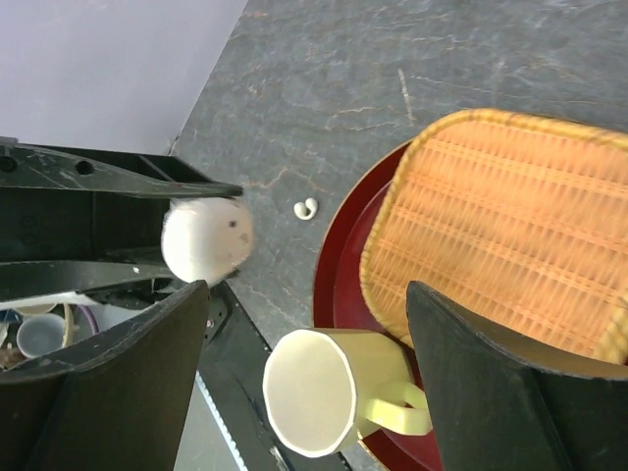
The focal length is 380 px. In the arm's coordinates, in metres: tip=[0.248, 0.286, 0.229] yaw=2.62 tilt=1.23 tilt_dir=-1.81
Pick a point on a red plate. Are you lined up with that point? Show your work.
Red plate: at (340, 308)
Spot straight below the gripper: (474, 315)
Error right in the image: about -0.128 m
Error up in the image: about 0.013 m
Image right, in the arm's axes = (cos(yaw), sin(yaw)) = (cos(2.62), sin(2.62)) = (-0.867, 0.498)
Image up, in the arm's axes = (-sin(yaw), cos(yaw)) = (-0.498, -0.867)
Move = error right * image right + error up * image up = -0.128 * (-0.867, 0.498) + 0.013 * (-0.498, -0.867) = (0.105, -0.075) m
New position = tip + move = (0.248, 0.286) + (0.105, -0.075) = (0.353, 0.211) m
Distance to move = sqrt(0.105^2 + (-0.075)^2) = 0.129 m
Lined up (within 0.02 m)? 0.129 >= 0.02, so no
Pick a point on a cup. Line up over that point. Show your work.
Cup: at (310, 382)
Spot straight below the gripper: (474, 315)
Error right in the image: about -0.104 m
Error up in the image: about -0.049 m
Image right, in the arm's axes = (cos(yaw), sin(yaw)) = (cos(2.62), sin(2.62)) = (-0.867, 0.498)
Image up, in the arm's axes = (-sin(yaw), cos(yaw)) = (-0.498, -0.867)
Move = error right * image right + error up * image up = -0.104 * (-0.867, 0.498) + (-0.049) * (-0.498, -0.867) = (0.115, -0.009) m
New position = tip + move = (0.248, 0.286) + (0.115, -0.009) = (0.363, 0.277) m
Distance to move = sqrt(0.115^2 + (-0.009)^2) = 0.115 m
Lined up to begin with (within 0.02 m)? 0.115 >= 0.02, so no
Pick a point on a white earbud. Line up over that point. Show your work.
White earbud: at (306, 210)
Spot straight below the gripper: (474, 315)
Error right in the image: about -0.172 m
Error up in the image: about 0.126 m
Image right, in the arm's axes = (cos(yaw), sin(yaw)) = (cos(2.62), sin(2.62)) = (-0.867, 0.498)
Image up, in the arm's axes = (-sin(yaw), cos(yaw)) = (-0.498, -0.867)
Move = error right * image right + error up * image up = -0.172 * (-0.867, 0.498) + 0.126 * (-0.498, -0.867) = (0.086, -0.195) m
New position = tip + move = (0.248, 0.286) + (0.086, -0.195) = (0.334, 0.091) m
Distance to move = sqrt(0.086^2 + (-0.195)^2) = 0.213 m
Lined up to begin with (within 0.02 m)? 0.213 >= 0.02, so no
